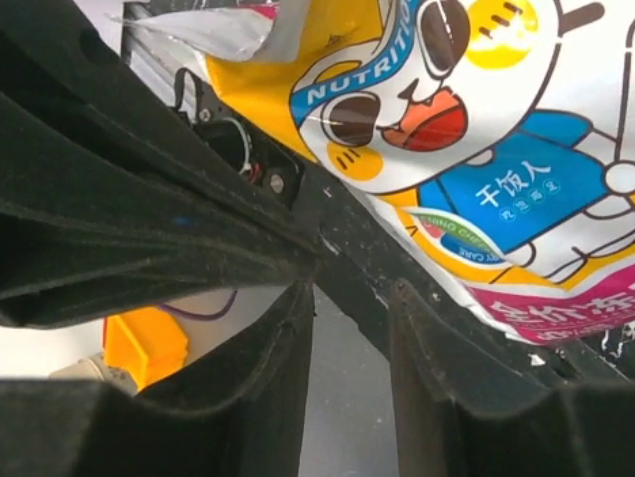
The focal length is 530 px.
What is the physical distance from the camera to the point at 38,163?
9.4 centimetres

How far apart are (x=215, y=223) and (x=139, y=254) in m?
0.022

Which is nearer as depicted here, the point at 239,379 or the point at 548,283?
the point at 239,379

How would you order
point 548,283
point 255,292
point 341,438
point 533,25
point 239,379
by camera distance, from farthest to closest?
1. point 255,292
2. point 341,438
3. point 548,283
4. point 533,25
5. point 239,379

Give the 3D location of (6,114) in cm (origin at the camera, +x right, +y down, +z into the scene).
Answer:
(-5.0, -2.0, 8.8)

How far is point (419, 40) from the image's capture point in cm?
17.4

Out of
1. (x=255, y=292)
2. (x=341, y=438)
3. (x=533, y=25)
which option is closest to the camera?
(x=533, y=25)

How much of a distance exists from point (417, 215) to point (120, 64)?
13.5 cm

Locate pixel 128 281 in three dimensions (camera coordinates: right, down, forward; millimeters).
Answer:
(-51, 12, 149)

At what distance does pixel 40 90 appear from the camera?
98mm

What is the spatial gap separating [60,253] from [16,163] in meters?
0.043

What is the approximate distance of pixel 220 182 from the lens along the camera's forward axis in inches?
4.99

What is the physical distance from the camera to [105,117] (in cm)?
10.7

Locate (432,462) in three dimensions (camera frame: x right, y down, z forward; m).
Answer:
(0.014, 0.028, 0.066)

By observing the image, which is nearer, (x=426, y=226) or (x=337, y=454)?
(x=426, y=226)

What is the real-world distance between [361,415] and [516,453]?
550 millimetres

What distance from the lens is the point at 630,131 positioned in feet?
0.492

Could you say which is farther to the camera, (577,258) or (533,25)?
(577,258)

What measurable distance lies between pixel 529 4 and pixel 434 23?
0.030 m

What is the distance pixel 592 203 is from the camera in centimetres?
17.3

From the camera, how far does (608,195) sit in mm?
168

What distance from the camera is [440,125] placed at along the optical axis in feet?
0.582
